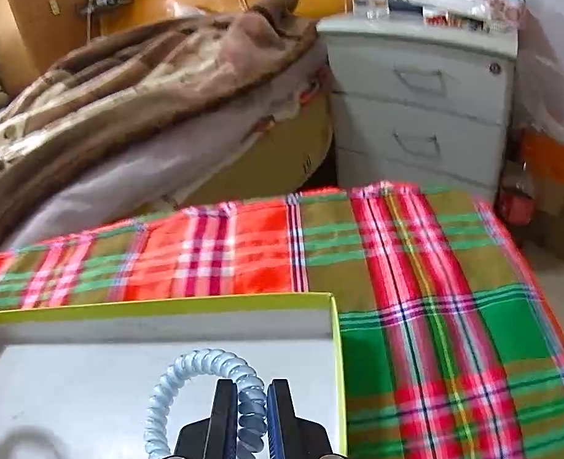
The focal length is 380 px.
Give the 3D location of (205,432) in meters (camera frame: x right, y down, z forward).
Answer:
(-0.019, 0.050, 0.083)

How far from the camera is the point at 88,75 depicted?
41.92 inches

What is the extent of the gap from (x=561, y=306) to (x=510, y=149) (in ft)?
1.364

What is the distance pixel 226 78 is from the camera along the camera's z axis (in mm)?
680

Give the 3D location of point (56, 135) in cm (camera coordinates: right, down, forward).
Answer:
(-35.7, -16.8, 52.5)

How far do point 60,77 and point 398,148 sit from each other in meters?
1.136

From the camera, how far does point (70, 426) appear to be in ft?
0.589

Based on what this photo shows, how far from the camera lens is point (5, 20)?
4.518 ft

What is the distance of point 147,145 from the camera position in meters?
0.552

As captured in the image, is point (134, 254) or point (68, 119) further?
point (68, 119)

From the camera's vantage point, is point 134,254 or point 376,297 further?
point 134,254

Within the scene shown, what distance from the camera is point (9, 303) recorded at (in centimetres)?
27.5

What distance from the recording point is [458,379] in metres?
0.181

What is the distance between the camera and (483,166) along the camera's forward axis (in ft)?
2.288

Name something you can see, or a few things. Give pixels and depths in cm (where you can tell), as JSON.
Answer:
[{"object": "grey drawer cabinet", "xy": [423, 105], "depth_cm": 70.6}, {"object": "pale blue coiled bracelet", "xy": [179, 377]}]

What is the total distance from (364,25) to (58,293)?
70.5cm

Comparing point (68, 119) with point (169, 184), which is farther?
point (68, 119)

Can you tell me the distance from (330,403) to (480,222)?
0.196 metres
